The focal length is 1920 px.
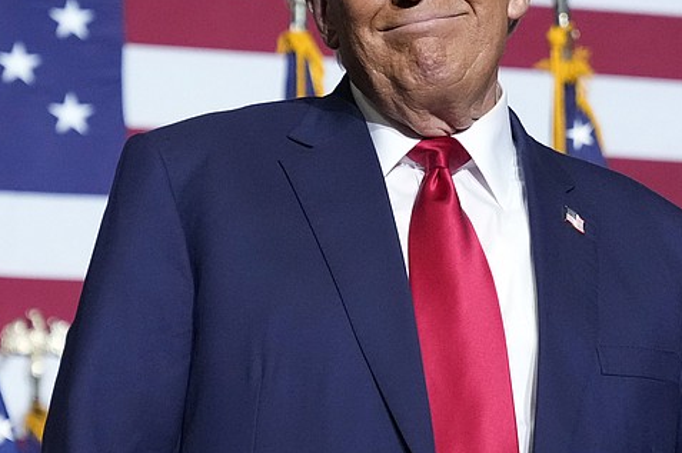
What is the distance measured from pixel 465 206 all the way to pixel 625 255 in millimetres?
171

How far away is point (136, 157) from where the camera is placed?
1.87 meters

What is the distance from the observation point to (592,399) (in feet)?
5.98

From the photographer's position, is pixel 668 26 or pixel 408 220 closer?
pixel 408 220

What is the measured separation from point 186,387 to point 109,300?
109 millimetres

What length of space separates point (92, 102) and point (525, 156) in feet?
10.1

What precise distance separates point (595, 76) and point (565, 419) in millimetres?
3563

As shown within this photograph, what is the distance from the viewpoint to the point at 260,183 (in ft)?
6.17

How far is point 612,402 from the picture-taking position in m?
1.83

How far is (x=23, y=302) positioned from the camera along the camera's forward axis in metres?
4.73

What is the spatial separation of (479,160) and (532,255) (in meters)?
0.12

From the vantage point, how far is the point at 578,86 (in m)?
4.49

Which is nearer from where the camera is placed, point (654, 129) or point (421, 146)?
point (421, 146)

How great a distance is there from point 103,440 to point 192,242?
231 millimetres

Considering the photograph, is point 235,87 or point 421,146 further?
point 235,87

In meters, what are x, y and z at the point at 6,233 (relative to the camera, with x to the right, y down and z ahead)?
(-0.83, 0.02, 4.77)

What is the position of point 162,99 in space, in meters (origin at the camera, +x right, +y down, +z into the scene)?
(-0.47, -0.33, 5.04)

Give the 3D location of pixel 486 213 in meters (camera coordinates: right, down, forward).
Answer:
(0.15, -0.01, 1.94)

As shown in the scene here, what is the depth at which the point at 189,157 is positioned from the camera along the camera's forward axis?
1.87 meters

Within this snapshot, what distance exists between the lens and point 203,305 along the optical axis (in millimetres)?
1774

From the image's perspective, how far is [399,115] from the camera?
196 cm
